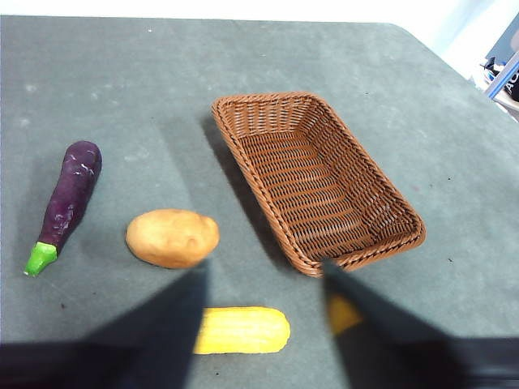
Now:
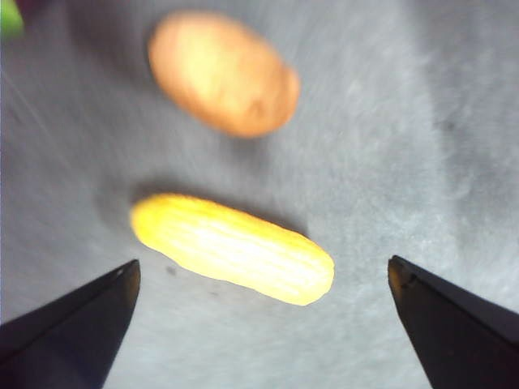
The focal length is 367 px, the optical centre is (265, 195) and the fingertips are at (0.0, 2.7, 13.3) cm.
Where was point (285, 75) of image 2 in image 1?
[203, 219]
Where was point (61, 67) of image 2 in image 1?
[80, 269]
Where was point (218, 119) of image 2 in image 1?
[173, 256]
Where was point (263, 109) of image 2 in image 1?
[196, 240]
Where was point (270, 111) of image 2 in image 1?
[201, 240]
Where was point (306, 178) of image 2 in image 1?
[252, 277]
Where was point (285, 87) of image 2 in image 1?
[205, 224]
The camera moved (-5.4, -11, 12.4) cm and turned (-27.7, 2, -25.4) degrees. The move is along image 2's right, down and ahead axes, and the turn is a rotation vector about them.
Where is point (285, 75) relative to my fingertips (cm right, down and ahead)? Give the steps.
Match in image 1: (203, 219)
Lens distortion: small
With the camera's turn undone = (203, 219) rotated by (27.7, -2, 25.4) degrees = (220, 0)
Shift in y = 0 - 75 = -75 px
Pixels from centre = 0 - 195 = -195 px
Depth = (focal length · move down - pixels from centre · move ahead) / shift = (367 · (-11) - (-195) · 12.4) / (-75) = (-4037 - (-2418)) / (-75) = -1619 / (-75) = 21.6 cm
Right of the camera = (x - centre x) · depth / focal length = (285 - 265) · 21.6 / 367 = 1.2 cm
Down from the camera = (y - centre y) · depth / focal length = (75 - 195) · 21.6 / 367 = -7.1 cm
From the fingertips = (right, down, depth) - fingertips = (1.2, -7.1, 21.6) - (0.0, 2.7, 13.3) = (1.2, -9.8, 8.3) cm
Would closing now pinch that exact spot? no
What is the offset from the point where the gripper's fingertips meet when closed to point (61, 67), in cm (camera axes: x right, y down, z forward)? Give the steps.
Match in image 1: (80, 269)
Lens distortion: small
With the camera's turn undone = (80, 269) rotated by (27.7, -2, 25.4) degrees = (75, -8)
Shift in y = -8 - 67 = -75 px
Pixels from centre = -8 - 195 = -203 px
Depth = (focal length · move down - pixels from centre · move ahead) / shift = (367 · (-11) - (-203) · 12.4) / (-75) = (-4037 - (-2517.2)) / (-75) = -1519.8 / (-75) = 20.3 cm
Right of the camera = (x - centre x) · depth / focal length = (61 - 265) · 20.3 / 367 = -11.3 cm
Down from the camera = (y - centre y) · depth / focal length = (67 - 195) · 20.3 / 367 = -7.1 cm
From the fingertips = (right, down, depth) - fingertips = (-11.3, -7.1, 20.3) - (0.0, 2.7, 13.3) = (-11.3, -9.8, 7.0) cm
Would closing now pinch that exact spot? no
